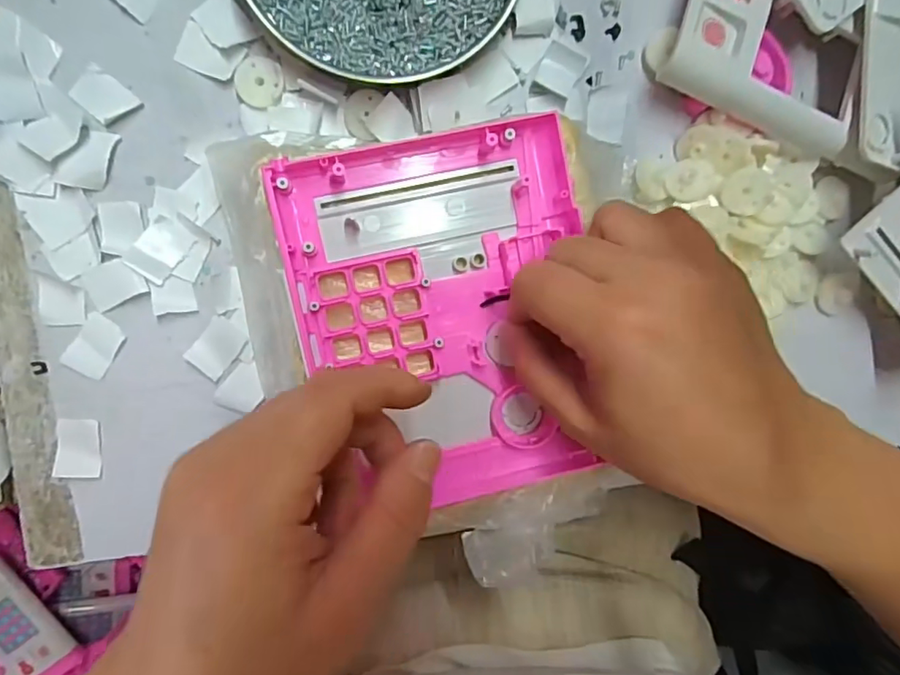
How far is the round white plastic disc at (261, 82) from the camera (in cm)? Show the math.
Endpoints: (259, 55), (259, 109)
True size: about 2.6 cm
Apparent size = 109 - 55 = 54 px
Focal length: about 540 px
Distance from the camera = focal length * true size / apparent size = 540 * 2.6 / 54 = 26.0 cm
